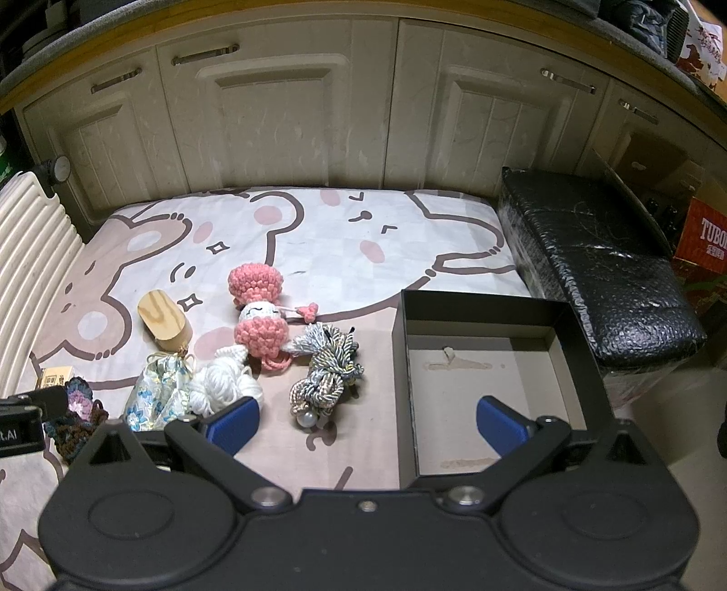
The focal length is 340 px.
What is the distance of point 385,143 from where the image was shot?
1.577 feet

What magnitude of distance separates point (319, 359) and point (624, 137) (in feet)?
2.089

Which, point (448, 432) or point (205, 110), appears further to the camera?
point (205, 110)

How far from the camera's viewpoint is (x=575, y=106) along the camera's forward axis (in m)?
0.396

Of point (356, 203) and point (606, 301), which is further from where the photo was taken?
point (356, 203)

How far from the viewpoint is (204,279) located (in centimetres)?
40.0

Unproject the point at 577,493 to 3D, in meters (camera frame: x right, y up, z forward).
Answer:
(0.040, -0.034, 0.050)

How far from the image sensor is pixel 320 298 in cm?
39.1

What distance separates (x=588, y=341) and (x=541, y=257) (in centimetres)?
13.2

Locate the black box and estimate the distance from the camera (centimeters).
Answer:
[586,364], 29.4 centimeters

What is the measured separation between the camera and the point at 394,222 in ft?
1.596

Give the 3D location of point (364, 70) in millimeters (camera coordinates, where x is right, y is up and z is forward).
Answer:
(-9, 338, 378)

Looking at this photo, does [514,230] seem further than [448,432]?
Yes

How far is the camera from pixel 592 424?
0.891 ft

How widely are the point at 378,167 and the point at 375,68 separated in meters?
0.169

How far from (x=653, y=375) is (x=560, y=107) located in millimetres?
424

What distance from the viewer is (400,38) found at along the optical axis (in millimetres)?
339

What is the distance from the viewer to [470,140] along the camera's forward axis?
1.538 feet
